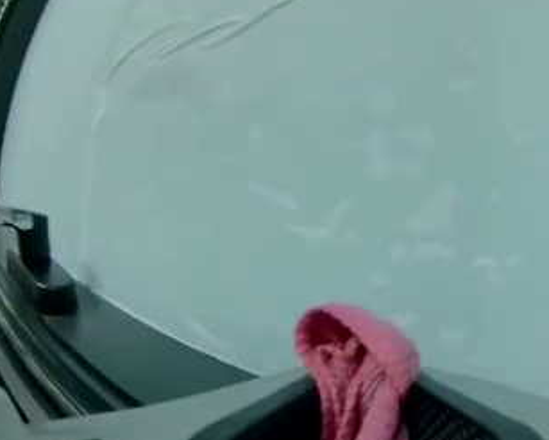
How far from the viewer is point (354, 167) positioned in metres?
0.119

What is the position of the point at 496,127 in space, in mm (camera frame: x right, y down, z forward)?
(93, -43, 88)

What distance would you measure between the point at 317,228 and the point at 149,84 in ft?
0.535

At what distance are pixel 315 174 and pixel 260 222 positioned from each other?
0.038 meters

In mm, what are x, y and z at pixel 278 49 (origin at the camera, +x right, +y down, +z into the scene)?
(-3, -94, 140)

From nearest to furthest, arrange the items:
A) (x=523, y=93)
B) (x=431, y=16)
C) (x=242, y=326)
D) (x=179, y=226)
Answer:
(x=523, y=93)
(x=431, y=16)
(x=242, y=326)
(x=179, y=226)

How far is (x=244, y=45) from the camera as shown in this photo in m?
0.151

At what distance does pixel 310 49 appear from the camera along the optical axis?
13.1cm

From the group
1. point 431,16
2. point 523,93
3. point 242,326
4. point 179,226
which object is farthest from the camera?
point 179,226

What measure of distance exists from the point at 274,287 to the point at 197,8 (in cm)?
19.6

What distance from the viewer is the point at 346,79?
122 mm

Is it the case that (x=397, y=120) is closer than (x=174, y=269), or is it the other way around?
(x=397, y=120)

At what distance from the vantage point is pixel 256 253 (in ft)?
0.473

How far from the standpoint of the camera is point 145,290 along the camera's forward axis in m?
0.189

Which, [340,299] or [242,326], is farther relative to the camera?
[242,326]

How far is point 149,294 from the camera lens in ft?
0.615

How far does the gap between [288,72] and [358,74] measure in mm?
38

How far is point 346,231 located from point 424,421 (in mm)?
84

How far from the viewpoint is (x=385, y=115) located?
11.2 centimetres

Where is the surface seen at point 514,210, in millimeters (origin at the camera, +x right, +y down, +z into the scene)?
(100, -6, 84)

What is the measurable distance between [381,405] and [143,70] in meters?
0.249

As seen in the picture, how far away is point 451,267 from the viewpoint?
0.098 m

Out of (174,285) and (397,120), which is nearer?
(397,120)
